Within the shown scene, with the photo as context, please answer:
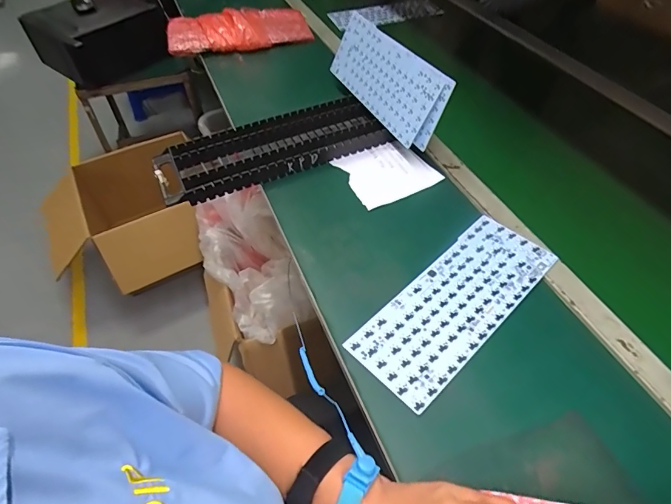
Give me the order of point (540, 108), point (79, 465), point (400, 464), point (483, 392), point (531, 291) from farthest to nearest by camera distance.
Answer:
point (540, 108) > point (531, 291) > point (483, 392) > point (400, 464) > point (79, 465)

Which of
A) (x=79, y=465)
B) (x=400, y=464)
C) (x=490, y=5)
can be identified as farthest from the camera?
(x=490, y=5)

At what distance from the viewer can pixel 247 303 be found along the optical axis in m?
1.006

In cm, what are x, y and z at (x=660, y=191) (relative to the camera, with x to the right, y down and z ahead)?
(93.7, -17.4, 121.2)

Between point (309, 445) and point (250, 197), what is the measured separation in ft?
2.489

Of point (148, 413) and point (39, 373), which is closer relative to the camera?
point (39, 373)

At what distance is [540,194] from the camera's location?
1426 millimetres

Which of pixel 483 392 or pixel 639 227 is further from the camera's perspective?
pixel 639 227

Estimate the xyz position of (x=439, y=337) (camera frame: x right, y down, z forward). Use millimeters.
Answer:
(128, 106, 519)

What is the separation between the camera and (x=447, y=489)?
0.365 meters

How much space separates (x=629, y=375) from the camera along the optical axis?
1.576 feet

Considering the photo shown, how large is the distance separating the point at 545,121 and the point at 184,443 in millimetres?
1356

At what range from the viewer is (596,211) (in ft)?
4.407

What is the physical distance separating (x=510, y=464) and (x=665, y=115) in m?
1.092

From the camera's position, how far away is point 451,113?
4.335ft

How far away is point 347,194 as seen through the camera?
26.90 inches

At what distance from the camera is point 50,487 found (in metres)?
0.206

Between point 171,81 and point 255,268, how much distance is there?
99.3 cm

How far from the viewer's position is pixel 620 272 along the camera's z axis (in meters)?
1.347

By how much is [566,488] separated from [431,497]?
0.511 ft

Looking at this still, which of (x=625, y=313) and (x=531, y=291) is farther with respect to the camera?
(x=625, y=313)

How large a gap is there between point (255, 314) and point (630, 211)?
45.30 inches

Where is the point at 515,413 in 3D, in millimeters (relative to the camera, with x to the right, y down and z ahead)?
(198, 177, 462)
